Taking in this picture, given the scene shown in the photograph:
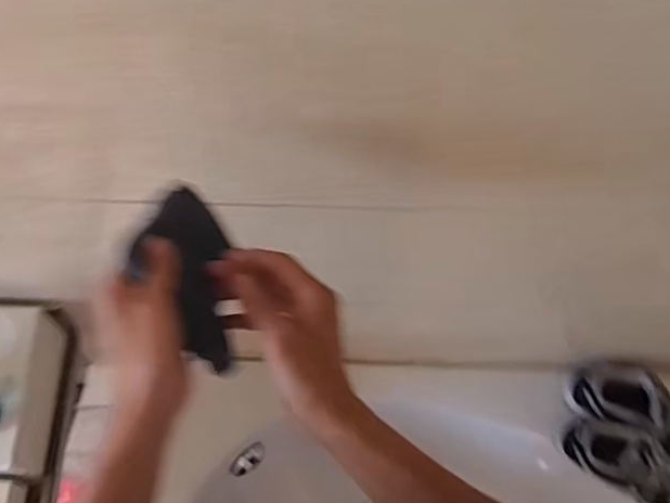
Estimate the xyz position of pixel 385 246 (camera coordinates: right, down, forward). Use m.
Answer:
(0.124, -0.012, 1.622)

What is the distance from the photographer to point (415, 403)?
1724 mm

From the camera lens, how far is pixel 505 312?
58.29 inches

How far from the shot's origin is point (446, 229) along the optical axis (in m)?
1.52

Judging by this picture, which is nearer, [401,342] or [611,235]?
[611,235]

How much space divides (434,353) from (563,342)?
348 mm

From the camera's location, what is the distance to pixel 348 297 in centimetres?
173.0

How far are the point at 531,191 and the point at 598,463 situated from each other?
1.751 feet

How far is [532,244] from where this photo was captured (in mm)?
1386

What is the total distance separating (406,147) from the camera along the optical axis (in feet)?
5.09

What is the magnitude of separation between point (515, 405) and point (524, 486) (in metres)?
0.20

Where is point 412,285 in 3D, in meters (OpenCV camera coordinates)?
(0.190, 0.085, 1.624)

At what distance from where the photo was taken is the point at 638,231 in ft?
3.88

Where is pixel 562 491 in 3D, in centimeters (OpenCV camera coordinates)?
(49.9, 53.1, 147.9)

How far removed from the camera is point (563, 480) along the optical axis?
146.9cm

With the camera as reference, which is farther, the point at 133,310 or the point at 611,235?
the point at 611,235

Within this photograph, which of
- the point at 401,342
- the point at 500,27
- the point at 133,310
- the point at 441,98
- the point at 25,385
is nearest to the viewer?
the point at 133,310

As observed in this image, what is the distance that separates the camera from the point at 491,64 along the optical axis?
1327 mm

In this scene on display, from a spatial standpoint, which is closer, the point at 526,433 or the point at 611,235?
the point at 611,235

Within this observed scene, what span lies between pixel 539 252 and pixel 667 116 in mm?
385

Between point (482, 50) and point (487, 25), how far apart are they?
0.05 metres

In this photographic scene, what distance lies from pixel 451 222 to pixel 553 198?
0.829ft

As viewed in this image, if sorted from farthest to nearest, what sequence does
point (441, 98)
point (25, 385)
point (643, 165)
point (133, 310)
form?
1. point (441, 98)
2. point (643, 165)
3. point (25, 385)
4. point (133, 310)
